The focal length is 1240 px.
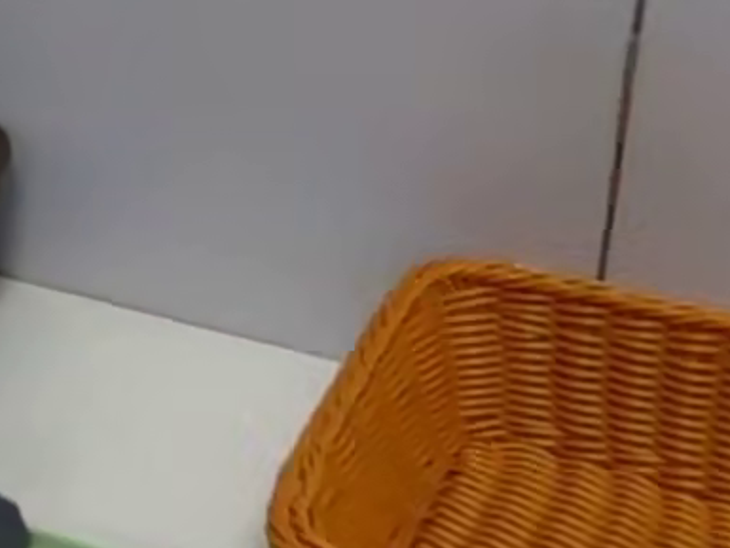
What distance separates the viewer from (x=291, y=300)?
63.2 cm

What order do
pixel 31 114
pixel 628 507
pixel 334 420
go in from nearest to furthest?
pixel 334 420, pixel 628 507, pixel 31 114

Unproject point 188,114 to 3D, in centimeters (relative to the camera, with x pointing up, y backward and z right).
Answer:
(7.5, -58.4, -8.4)

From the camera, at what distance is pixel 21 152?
643mm

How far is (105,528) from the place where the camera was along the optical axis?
1.823ft

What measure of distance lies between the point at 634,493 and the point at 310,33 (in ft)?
0.819

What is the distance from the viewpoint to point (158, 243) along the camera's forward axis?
25.42 inches

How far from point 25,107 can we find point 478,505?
29.9cm

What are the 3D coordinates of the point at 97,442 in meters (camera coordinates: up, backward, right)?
(-0.084, -0.603, -0.133)

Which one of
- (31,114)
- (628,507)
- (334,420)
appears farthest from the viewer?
(31,114)

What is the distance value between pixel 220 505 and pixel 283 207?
0.474ft

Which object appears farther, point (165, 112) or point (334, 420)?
point (165, 112)

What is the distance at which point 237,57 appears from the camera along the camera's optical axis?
0.555 m

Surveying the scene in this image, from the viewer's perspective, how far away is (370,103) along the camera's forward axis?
21.38 inches

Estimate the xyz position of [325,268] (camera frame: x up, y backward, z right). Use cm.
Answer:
(0.2, -60.9, -2.1)

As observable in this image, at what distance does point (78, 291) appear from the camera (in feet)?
2.276

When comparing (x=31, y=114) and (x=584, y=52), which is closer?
(x=584, y=52)

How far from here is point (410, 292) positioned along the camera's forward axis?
1.783 ft

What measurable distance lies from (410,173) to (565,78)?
89mm

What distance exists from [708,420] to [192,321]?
0.916ft

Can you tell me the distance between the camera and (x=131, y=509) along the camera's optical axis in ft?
1.855

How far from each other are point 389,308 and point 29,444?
20.1 centimetres

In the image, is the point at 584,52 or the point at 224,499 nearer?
the point at 584,52
